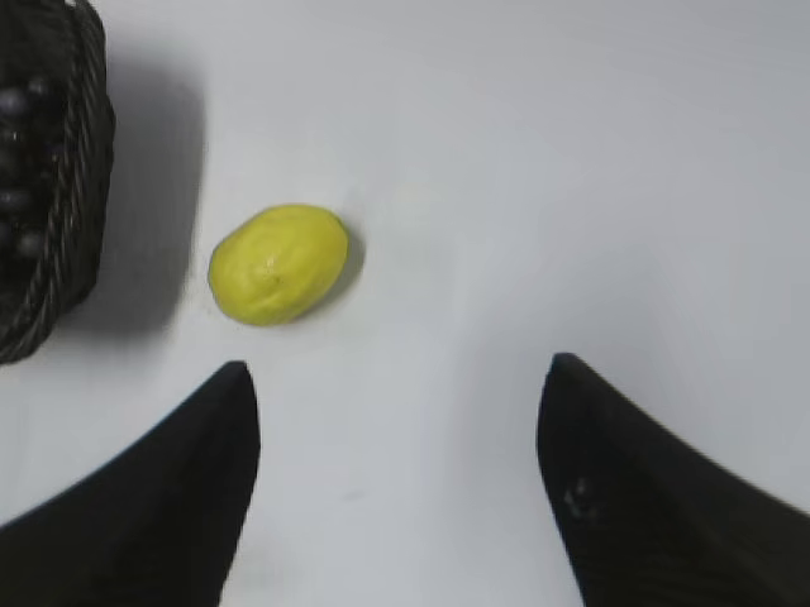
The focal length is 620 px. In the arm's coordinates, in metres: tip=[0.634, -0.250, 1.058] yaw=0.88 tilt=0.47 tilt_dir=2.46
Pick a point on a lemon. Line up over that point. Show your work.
Lemon: pixel (276, 264)
Where the gripper would land: (395, 339)
Offset right in the picture ≈ -0.061 m
Offset up in the picture ≈ 0.043 m
Picture right, in the arm's axes = (cos(yaw), sin(yaw)) = (cos(0.88), sin(0.88)) = (0.637, 0.771)
Picture up, in the arm's axes = (-sin(yaw), cos(yaw)) = (-0.771, 0.637)
Move = offset right × picture right + offset up × picture up = -0.061 × (0.637, 0.771) + 0.043 × (-0.771, 0.637) = (-0.072, -0.020) m
New position = tip + move = (0.634, -0.250) + (-0.072, -0.020) = (0.562, -0.270) m
Length of the move = √((-0.072)² + (-0.020)²) = 0.075 m
Lined up before the move (within 0.02 m)? 0.075 ≥ 0.02, so no
